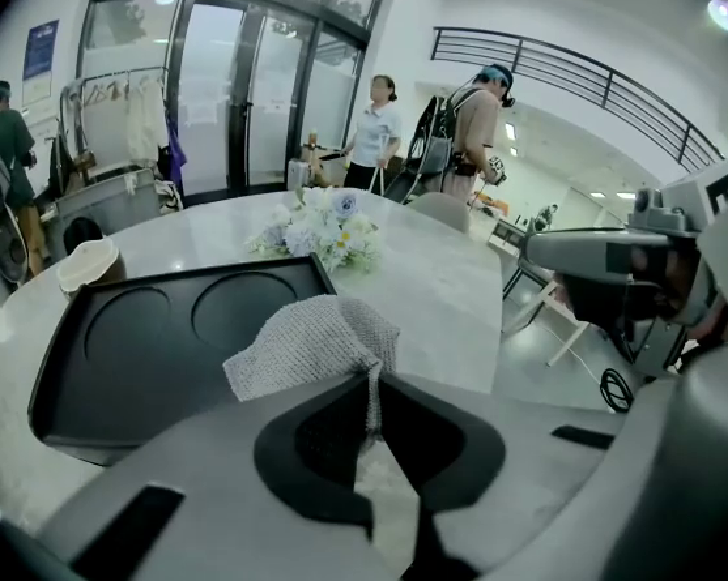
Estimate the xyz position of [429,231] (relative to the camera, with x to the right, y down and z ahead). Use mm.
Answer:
(197, -177, 559)

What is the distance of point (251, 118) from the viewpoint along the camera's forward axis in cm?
171.2

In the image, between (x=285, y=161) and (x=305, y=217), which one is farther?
(x=285, y=161)

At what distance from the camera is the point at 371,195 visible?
2.430ft

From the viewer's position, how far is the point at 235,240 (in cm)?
31.8

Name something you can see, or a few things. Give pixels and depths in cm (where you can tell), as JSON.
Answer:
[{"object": "box", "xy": [140, 355]}, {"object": "round cup", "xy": [85, 263]}, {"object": "grey knitted cloth", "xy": [309, 342]}, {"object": "pale marble desk", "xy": [447, 290], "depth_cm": 33.9}]

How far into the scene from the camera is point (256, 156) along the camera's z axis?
208.3cm

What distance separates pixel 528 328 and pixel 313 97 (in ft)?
12.658

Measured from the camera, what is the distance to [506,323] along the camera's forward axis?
148.7 centimetres

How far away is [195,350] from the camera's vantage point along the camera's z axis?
106mm

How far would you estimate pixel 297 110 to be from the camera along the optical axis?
2001 mm

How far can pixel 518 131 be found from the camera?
2541 mm

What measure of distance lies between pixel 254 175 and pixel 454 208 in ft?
8.647

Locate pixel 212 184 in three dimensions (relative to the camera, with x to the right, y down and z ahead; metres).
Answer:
(-1.912, -1.291, 1.929)

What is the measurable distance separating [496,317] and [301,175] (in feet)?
8.153

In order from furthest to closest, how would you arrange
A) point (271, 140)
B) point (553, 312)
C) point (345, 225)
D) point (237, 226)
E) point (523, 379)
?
point (271, 140) > point (553, 312) > point (523, 379) > point (237, 226) > point (345, 225)

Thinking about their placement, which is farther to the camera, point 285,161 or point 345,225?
point 285,161

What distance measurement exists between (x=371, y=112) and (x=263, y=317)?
1.805 meters
